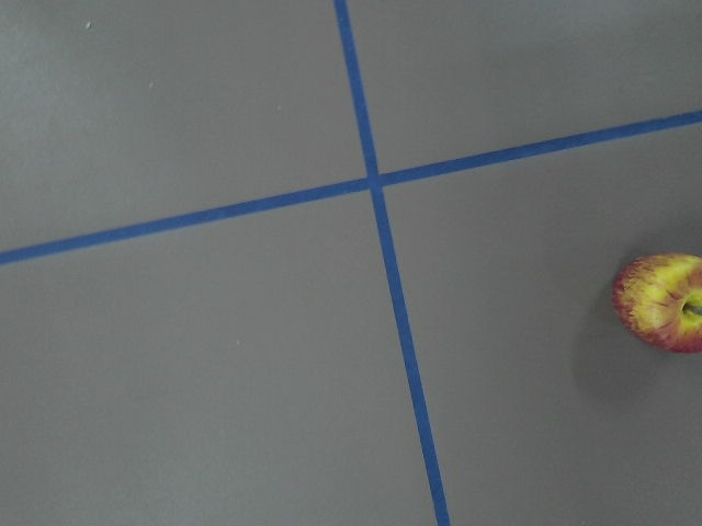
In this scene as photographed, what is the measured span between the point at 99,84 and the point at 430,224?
0.932 ft

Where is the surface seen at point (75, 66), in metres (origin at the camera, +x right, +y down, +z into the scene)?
(-0.219, -0.158, 0.403)

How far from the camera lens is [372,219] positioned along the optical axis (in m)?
0.399

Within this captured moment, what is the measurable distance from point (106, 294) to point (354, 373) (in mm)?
204

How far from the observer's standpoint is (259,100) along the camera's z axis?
0.401 meters

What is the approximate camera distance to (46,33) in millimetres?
403

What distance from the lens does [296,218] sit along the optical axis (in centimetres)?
40.0

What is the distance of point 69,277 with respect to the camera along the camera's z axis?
0.401m

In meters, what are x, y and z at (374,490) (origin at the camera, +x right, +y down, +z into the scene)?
(0.018, 0.175, 0.395)

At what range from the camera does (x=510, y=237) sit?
397 mm

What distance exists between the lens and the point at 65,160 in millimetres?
402

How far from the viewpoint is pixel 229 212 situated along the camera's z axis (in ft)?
1.313

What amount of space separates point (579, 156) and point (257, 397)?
31.5 centimetres

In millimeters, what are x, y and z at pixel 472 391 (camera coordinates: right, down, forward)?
(94, 98, 396)

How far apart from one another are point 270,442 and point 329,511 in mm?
70

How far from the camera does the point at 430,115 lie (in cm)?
39.9

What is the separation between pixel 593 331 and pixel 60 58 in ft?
1.548

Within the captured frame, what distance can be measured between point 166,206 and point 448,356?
0.250 metres
